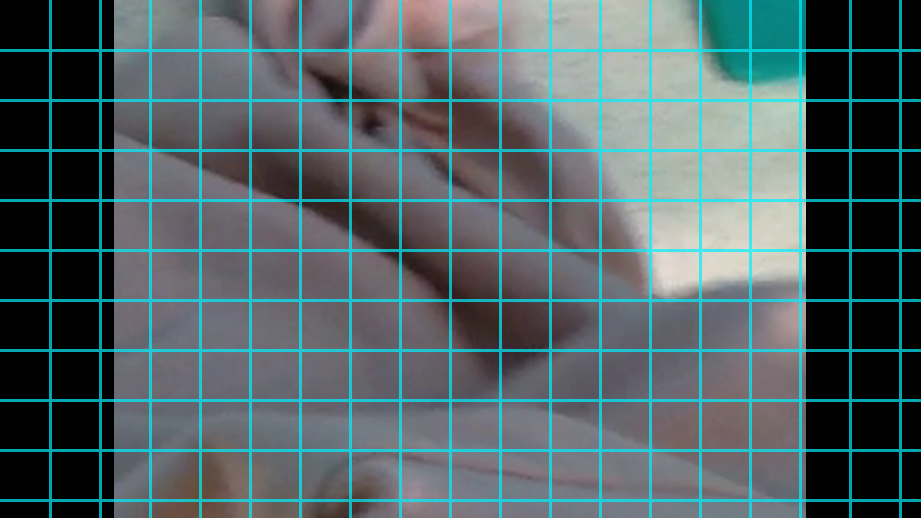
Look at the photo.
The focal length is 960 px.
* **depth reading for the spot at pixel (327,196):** 9 inches
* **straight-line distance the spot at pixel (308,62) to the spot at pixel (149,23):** 2 inches
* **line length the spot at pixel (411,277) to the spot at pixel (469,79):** 3 inches
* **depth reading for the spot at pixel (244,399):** 7 inches
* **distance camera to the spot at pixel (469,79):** 11 inches
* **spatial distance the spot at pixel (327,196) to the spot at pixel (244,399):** 2 inches
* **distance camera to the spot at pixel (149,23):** 11 inches
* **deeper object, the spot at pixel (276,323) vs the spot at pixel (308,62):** the spot at pixel (308,62)
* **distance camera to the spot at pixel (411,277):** 9 inches
